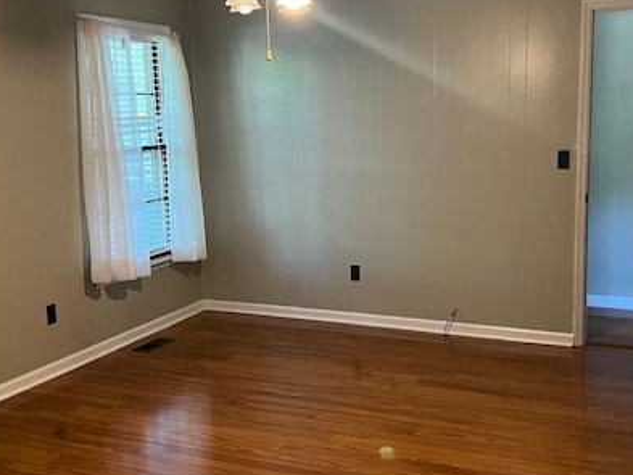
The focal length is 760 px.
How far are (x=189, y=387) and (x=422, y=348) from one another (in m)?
1.40

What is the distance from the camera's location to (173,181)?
4.98m

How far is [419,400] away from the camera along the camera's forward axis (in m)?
3.75

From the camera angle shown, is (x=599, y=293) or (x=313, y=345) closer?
(x=313, y=345)

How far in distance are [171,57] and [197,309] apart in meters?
1.78

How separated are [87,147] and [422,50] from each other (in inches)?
79.8

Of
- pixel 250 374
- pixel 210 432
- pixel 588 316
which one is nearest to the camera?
pixel 210 432

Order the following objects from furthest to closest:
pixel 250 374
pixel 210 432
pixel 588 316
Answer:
pixel 588 316 → pixel 250 374 → pixel 210 432

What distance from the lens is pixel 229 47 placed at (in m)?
5.10

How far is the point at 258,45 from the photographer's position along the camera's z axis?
501cm

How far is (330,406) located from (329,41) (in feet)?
7.64

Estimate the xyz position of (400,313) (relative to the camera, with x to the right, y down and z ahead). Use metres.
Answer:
(0.55, 0.49, 4.95)

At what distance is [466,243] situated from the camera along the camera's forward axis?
4.67m

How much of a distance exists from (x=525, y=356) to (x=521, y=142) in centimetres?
124

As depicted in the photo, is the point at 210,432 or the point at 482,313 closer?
the point at 210,432

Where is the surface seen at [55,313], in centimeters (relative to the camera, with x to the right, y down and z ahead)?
(-143, 41, 426)

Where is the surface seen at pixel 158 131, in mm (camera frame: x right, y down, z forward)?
(-1004, -679, 4884)

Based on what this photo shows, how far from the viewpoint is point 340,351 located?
14.9ft

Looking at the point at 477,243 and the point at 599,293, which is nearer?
the point at 477,243

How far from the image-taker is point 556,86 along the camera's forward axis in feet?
14.0

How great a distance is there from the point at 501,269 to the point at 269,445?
6.52 feet

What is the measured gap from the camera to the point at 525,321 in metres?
4.61

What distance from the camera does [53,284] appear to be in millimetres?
4238
